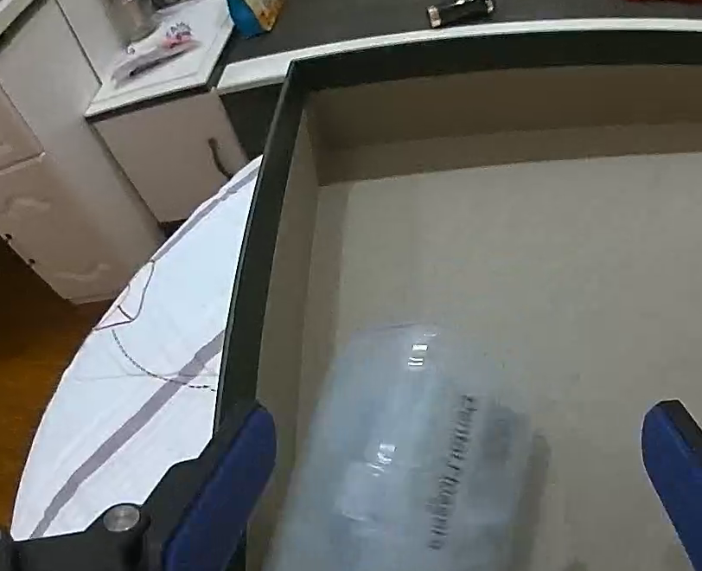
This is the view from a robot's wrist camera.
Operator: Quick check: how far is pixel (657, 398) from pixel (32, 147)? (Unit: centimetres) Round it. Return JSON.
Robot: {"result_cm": 101}
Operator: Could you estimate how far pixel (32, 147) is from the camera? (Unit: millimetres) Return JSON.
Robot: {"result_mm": 834}
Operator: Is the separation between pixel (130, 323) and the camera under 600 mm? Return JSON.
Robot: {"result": true}
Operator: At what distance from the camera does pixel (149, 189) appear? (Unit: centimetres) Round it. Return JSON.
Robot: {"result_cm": 114}
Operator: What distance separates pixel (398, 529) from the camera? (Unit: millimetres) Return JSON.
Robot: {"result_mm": 113}
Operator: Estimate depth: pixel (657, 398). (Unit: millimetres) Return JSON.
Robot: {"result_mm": 158}
